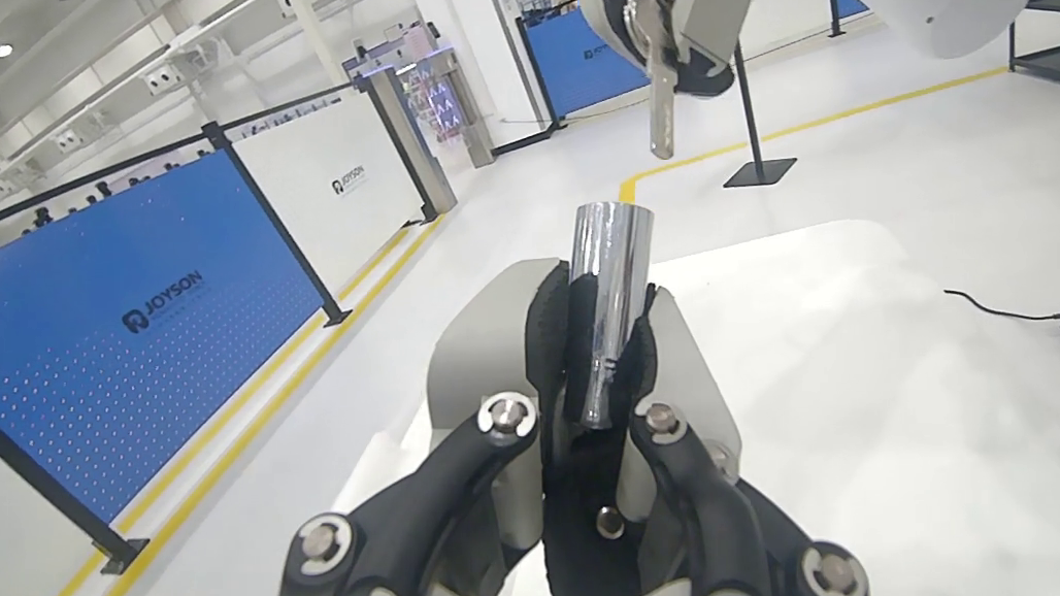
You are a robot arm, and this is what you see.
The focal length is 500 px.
(1) Planning a pinch grasp on the shiny chrome cylinder near (610, 247): how wide is it?
A. 3.0 centimeters
B. 6.1 centimeters
C. 12.1 centimeters
D. 1.5 centimeters
Solution: D.
(2) From the camera, how far is the shiny chrome cylinder near (610, 247)?
A. 5.7 centimeters
B. 2.9 centimeters
C. 11.2 centimeters
Solution: C.
(3) Could you tell me how long the shiny chrome cylinder near (610, 247) is in the real world?
A. 5.1 centimeters
B. 2.5 centimeters
Solution: A.
